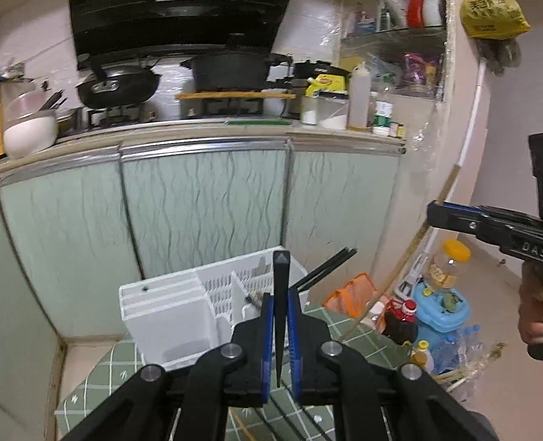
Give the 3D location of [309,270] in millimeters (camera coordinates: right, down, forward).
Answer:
(134, 176, 893)

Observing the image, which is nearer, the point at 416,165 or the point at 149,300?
the point at 149,300

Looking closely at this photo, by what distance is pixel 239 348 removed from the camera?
0.077m

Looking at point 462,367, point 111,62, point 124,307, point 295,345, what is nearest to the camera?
point 295,345

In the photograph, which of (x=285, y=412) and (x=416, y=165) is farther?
(x=416, y=165)

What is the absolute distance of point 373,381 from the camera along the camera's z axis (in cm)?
5.8

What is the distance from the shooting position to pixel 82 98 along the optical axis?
60.8cm

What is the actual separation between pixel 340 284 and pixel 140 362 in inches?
32.20

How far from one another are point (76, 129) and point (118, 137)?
1.576 ft

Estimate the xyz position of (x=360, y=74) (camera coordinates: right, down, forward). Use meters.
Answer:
(0.292, -0.498, 0.727)

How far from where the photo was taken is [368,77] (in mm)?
722

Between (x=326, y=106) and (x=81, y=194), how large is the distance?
0.763 m

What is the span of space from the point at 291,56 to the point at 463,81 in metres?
0.811

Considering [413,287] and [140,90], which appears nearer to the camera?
[140,90]

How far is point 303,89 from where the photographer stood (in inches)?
36.63

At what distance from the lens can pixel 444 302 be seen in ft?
2.536

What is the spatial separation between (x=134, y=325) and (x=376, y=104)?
0.917 meters

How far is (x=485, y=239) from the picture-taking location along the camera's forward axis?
0.462 ft

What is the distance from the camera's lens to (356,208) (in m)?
0.848

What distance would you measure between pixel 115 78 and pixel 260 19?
62.6cm

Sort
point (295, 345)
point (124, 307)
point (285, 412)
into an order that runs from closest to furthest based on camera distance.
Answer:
point (295, 345) < point (124, 307) < point (285, 412)

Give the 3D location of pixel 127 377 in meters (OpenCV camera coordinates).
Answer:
(-0.245, 0.258, 0.320)

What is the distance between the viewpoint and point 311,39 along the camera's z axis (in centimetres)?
105.9
